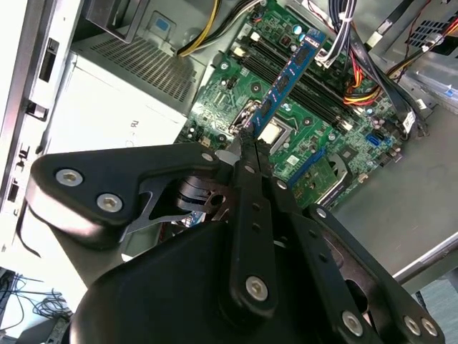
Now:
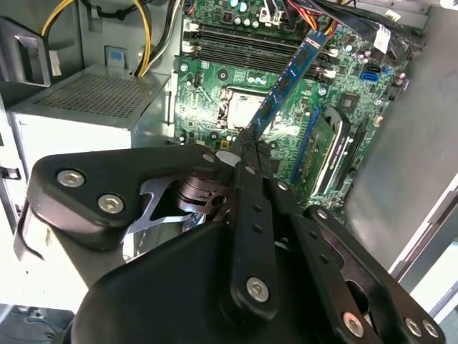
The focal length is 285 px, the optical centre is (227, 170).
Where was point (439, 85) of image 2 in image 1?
[426, 171]
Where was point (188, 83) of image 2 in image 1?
[223, 82]
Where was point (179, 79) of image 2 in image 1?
[215, 74]
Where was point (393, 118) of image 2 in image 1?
[375, 180]
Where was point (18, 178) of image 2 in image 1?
[43, 119]
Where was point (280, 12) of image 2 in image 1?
[334, 59]
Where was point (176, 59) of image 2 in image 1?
[219, 54]
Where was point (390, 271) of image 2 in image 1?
hidden
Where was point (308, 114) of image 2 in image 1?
[313, 151]
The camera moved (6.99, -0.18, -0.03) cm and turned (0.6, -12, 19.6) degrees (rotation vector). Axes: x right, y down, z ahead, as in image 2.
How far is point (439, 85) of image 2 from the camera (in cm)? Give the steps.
Match in image 1: (426, 171)
Lens distortion: small
With the camera's turn undone = (426, 171) rotated by (-0.6, 12, -19.6) degrees = (516, 83)
Disparity in x = 516 − 439 = 77 px
Pixels from centre = 516 − 227 = 289 px
Depth = (focal length × move right − pixels from centre × move ahead) ÷ disparity = (285 × 6.99 − 289 × (-0.03)) ÷ 77 = (1992.15 − (-8.67)) ÷ 77 = 2000.82 ÷ 77 = 26.0 cm
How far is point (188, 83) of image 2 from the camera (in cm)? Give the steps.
Match in image 1: (223, 82)
Lens distortion: small
With the camera's turn undone = (223, 82) rotated by (-0.6, 12, -19.6) degrees = (253, 81)
Disparity in x = 253 − 188 = 65 px
Pixels from centre = 253 − 227 = 26 px
Depth = (focal length × move right − pixels from centre × move ahead) ÷ disparity = (285 × 6.99 − 26 × (-0.03)) ÷ 65 = (1992.15 − (-0.78)) ÷ 65 = 1992.93 ÷ 65 = 30.7 cm
